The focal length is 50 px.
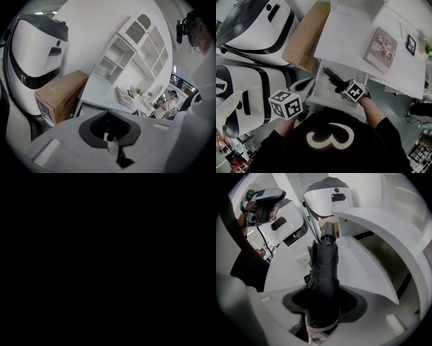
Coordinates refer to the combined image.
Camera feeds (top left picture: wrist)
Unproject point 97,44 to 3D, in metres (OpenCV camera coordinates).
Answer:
(-0.143, -0.574, 0.583)

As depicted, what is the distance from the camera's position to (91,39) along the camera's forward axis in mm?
535

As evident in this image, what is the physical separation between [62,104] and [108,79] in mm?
689

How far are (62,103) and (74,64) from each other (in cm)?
64.3

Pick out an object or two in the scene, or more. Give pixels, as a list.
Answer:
- cardboard box (57, 96)

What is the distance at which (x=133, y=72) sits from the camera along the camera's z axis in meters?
0.894

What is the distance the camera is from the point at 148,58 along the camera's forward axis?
0.737m

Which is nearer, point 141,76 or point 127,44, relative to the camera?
point 127,44

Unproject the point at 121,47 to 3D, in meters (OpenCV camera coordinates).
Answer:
(0.189, -0.514, 0.581)

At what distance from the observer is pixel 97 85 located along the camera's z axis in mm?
437

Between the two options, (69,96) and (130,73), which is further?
(130,73)

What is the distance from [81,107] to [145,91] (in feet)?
3.584

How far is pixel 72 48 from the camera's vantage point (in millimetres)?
534

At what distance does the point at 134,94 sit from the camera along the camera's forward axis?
0.936 meters

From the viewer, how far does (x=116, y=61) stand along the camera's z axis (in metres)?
0.741

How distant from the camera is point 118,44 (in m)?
0.558

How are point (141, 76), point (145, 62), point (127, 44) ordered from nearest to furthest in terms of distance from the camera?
point (127, 44) → point (145, 62) → point (141, 76)

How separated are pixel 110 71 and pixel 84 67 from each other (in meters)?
0.411
